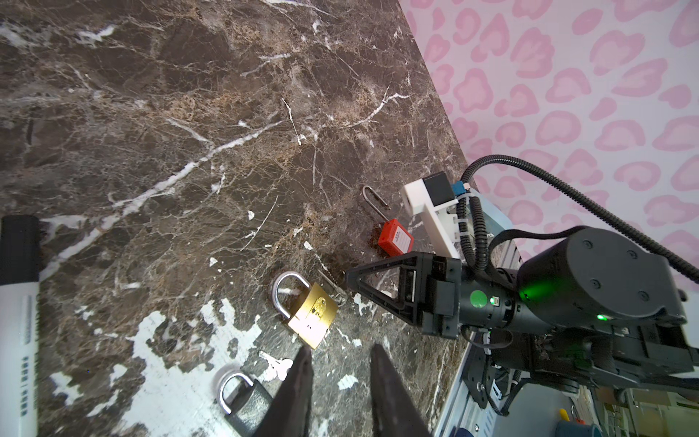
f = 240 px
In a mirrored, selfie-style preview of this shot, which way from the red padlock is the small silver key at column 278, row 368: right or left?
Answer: right
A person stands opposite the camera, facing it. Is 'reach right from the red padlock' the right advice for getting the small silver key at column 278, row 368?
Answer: yes
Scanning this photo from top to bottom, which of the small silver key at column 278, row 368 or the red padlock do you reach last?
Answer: the small silver key
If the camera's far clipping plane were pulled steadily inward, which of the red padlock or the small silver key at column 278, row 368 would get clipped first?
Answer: the red padlock
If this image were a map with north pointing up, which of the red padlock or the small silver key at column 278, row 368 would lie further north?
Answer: the red padlock
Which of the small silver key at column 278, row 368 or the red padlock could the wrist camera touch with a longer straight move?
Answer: the red padlock
